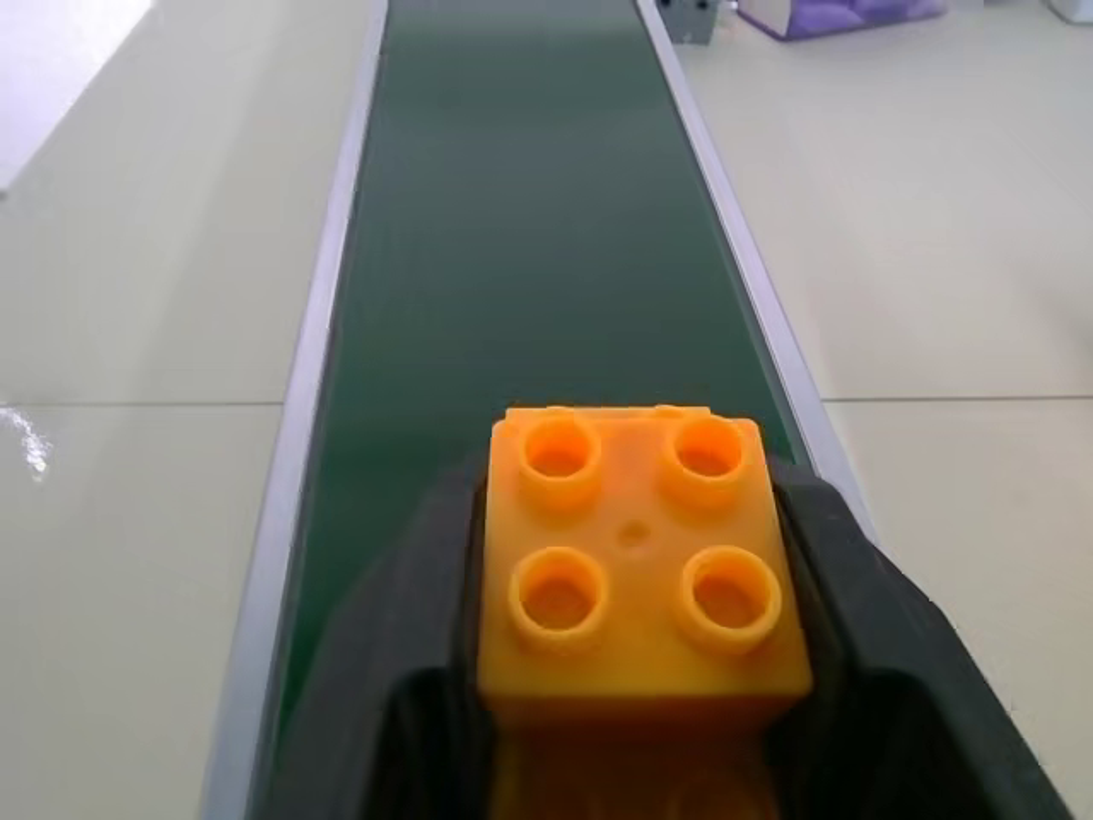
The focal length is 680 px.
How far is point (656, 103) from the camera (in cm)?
19.0
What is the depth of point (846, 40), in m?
0.382
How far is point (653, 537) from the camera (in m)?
0.071
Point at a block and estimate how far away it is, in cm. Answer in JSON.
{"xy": [639, 605], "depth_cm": 6.6}
